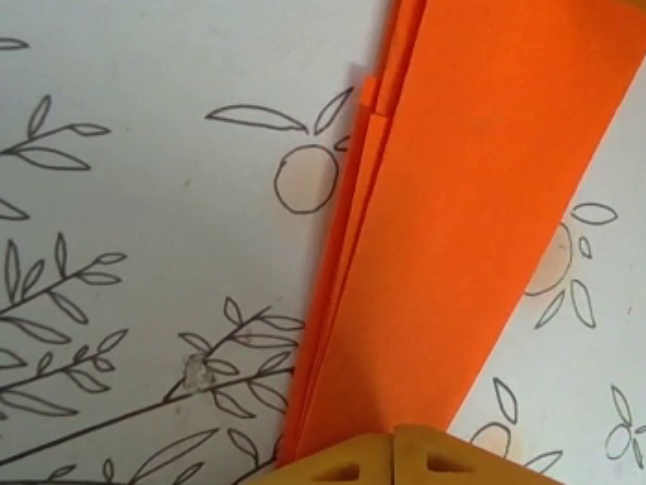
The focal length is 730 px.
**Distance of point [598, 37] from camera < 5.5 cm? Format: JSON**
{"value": false}

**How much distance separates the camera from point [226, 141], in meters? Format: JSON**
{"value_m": 0.078}

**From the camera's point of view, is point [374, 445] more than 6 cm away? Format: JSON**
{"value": true}

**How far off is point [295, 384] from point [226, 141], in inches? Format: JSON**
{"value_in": 1.2}

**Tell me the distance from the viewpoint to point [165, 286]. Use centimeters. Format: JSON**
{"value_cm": 7.8}

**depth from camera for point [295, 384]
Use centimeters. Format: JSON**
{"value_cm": 8.8}

